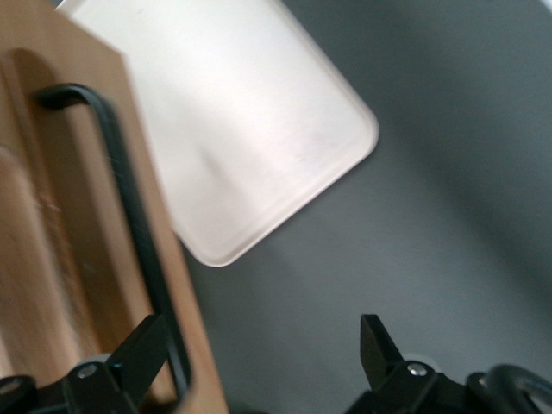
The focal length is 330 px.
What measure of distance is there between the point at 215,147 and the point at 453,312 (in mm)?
352

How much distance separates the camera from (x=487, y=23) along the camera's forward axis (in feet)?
1.184

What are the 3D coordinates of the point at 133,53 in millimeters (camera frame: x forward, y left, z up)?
(418, 186, 195)

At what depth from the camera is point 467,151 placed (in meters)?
0.376

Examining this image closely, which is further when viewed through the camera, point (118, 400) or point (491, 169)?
point (491, 169)

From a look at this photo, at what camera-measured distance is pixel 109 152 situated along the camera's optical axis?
0.179 m

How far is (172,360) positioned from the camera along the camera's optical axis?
0.556 feet

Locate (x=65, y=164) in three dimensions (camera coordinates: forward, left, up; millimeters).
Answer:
(182, 119, 24)

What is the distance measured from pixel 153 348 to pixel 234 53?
364mm

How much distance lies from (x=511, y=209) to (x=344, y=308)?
0.225 meters

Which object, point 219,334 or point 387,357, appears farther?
point 219,334

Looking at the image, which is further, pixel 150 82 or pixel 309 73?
pixel 150 82

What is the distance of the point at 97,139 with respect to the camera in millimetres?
206

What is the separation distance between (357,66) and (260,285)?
0.291 m

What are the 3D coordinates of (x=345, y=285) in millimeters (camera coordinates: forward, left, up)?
(411, -81, -97)

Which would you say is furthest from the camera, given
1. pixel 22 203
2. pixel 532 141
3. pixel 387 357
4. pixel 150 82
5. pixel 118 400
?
pixel 150 82

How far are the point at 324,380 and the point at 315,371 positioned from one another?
17 mm

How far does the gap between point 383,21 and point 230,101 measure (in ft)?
0.652

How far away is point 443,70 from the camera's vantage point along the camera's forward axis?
37.2cm

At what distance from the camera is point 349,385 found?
422mm

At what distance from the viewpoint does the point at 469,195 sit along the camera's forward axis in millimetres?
380

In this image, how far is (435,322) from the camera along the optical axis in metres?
0.399

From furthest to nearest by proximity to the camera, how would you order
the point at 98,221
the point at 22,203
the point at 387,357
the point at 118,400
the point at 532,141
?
1. the point at 532,141
2. the point at 98,221
3. the point at 22,203
4. the point at 387,357
5. the point at 118,400
